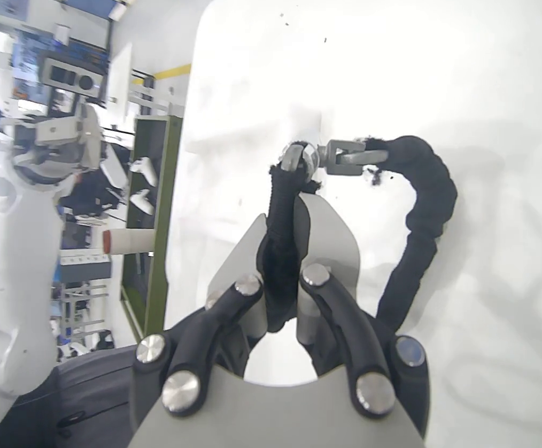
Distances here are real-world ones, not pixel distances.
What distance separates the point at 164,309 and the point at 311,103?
0.735m

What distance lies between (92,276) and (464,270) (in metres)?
5.098

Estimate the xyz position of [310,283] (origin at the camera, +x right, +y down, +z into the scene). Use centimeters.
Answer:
(1.3, 1.9, 8.2)

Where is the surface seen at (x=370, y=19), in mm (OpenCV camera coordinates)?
(95, -196, 230)

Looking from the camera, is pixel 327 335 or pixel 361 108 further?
pixel 361 108

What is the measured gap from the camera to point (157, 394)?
6.3 cm

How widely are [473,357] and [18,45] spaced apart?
21.888 ft

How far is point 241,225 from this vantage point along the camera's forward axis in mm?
361

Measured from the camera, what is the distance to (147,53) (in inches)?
146.98

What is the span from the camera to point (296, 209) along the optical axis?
11.3cm

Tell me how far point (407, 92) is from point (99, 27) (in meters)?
7.075

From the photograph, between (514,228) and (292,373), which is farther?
(292,373)

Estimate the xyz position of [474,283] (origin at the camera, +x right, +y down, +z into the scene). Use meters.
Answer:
(0.147, 0.043, 0.174)

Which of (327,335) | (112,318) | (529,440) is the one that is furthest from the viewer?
(112,318)

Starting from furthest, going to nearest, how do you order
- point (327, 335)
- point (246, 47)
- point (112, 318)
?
point (112, 318), point (246, 47), point (327, 335)

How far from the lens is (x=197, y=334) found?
0.234 feet

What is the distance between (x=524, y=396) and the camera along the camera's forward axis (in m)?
0.150

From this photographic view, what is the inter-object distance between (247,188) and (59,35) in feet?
22.509

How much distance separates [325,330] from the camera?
0.264 ft

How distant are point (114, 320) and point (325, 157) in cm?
511.6

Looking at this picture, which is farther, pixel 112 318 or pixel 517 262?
pixel 112 318

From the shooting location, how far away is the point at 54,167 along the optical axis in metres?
0.268

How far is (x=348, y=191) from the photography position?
0.253 meters
